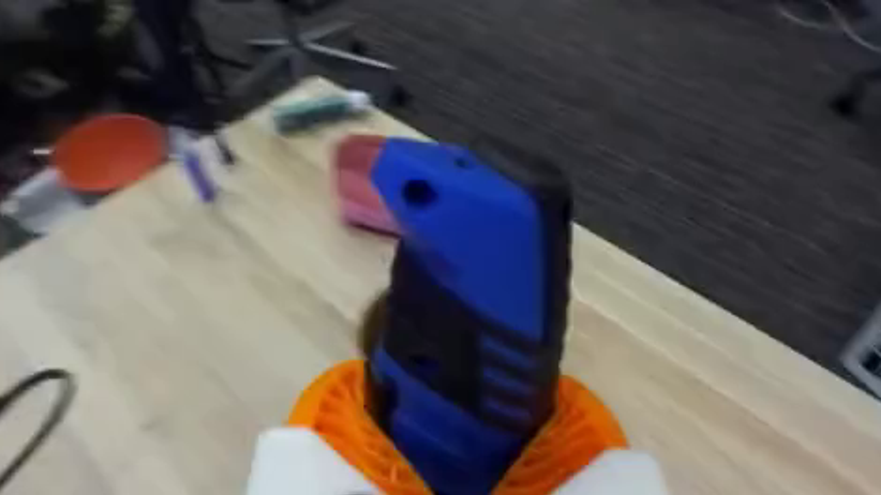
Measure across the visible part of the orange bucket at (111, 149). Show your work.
Actual span: about 15.3 cm
Edges: (59, 173), (163, 129)
Apparent span = sqrt((163 - 59)^2 + (173 - 129)^2) = 113 px
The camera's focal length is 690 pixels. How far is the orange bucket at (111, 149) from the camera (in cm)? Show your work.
Depth = focal length * actual span / apparent span = 690 * 15.3 / 113 = 93.4 cm
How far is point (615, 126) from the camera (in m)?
2.252
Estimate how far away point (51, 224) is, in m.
1.071
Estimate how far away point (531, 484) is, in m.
0.139
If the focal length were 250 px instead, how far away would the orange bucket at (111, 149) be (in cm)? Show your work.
Depth = focal length * actual span / apparent span = 250 * 15.3 / 113 = 33.8 cm
